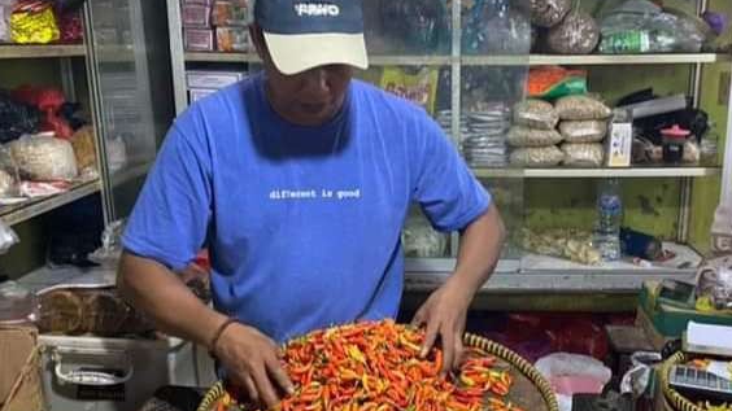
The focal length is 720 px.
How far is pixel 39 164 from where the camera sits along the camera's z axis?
2.82m

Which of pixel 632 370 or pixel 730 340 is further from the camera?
pixel 632 370

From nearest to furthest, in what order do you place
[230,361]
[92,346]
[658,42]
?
[230,361], [92,346], [658,42]

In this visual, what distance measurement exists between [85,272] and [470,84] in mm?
1851

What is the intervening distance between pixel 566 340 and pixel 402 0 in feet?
5.81

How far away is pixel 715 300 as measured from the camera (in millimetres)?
2355

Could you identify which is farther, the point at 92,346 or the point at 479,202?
the point at 92,346

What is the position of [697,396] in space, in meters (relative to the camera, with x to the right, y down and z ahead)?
(0.68, 0.39, 1.41)

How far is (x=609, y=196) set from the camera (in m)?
3.38

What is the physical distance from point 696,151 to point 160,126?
2549 millimetres

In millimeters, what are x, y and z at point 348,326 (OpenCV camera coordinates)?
(-36, 255, 1511)

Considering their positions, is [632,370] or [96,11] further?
[96,11]

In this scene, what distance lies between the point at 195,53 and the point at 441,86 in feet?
3.58

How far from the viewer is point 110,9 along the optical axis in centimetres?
324

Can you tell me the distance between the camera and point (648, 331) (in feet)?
8.13

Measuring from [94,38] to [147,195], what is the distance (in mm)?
1835

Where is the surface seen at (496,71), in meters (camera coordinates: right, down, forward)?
(0.57, -0.59, 3.14)

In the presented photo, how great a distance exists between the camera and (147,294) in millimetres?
1542

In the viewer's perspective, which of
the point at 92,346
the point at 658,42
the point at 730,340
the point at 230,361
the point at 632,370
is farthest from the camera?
the point at 658,42

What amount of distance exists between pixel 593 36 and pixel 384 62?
3.03ft

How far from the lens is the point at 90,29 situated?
125 inches

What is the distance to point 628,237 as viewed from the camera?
11.2ft

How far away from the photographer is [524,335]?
3.46 meters
